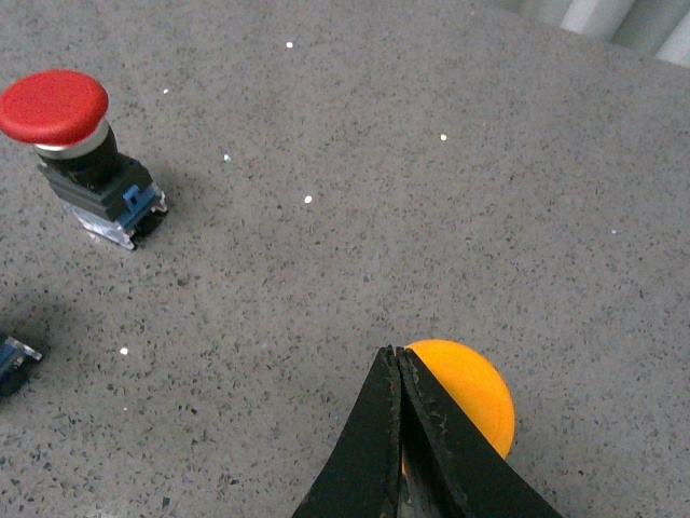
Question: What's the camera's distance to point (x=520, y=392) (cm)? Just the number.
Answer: 19.0

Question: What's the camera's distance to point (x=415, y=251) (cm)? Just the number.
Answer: 22.3

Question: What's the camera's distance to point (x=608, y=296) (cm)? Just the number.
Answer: 21.8

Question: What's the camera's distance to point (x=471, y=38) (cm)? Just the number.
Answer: 32.1

